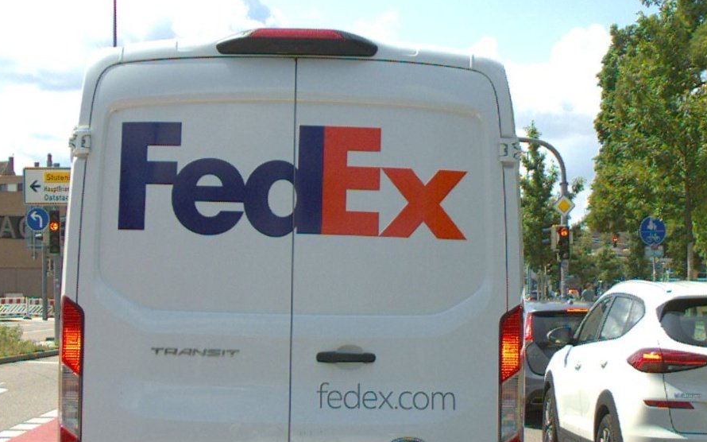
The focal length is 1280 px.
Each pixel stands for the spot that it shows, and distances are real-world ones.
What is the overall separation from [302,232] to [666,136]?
50.8ft

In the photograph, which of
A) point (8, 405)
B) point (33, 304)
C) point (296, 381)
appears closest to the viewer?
point (296, 381)

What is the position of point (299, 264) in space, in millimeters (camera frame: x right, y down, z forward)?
(-220, 167, 5158)

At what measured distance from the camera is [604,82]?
72.0 m

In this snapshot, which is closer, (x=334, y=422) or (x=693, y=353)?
(x=334, y=422)

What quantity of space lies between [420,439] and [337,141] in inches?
46.8

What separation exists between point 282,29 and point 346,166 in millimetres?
602

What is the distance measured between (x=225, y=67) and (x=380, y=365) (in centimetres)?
131

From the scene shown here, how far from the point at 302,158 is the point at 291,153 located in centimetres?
5

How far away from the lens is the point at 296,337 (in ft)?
16.4

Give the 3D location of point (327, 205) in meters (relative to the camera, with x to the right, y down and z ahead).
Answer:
(-0.10, -0.06, 5.19)

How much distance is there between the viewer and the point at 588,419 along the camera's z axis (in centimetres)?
1049

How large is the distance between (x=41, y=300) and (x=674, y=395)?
2499 inches

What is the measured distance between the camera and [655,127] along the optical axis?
19.8 m

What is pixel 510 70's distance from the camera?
5.34 metres

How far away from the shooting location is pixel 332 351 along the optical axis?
16.9ft

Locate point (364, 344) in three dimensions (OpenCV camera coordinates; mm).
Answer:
(42, 471, 5125)

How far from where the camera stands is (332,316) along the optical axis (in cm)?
516

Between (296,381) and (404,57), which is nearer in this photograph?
(296,381)

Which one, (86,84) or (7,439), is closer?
(86,84)

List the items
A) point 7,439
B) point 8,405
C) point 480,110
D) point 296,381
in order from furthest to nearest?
point 8,405 > point 7,439 > point 480,110 > point 296,381

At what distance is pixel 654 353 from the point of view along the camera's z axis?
8.83 metres

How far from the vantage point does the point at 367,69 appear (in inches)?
208
